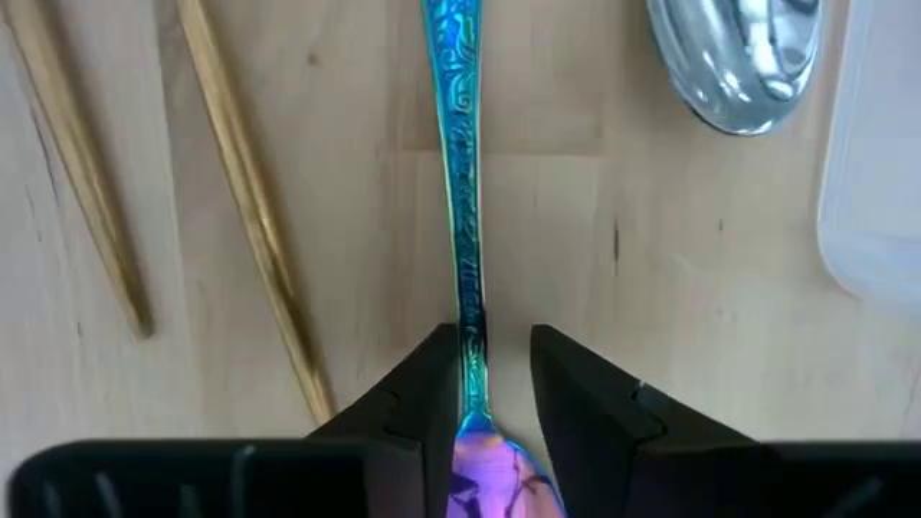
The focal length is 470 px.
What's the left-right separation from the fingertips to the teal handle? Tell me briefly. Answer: For the teal handle: 1.3 centimeters to the left.
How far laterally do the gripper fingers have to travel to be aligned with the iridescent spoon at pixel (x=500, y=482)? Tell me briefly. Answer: 0.2 centimeters to the left, roughly.
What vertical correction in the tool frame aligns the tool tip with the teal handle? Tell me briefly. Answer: Should be 6.2 centimeters up.
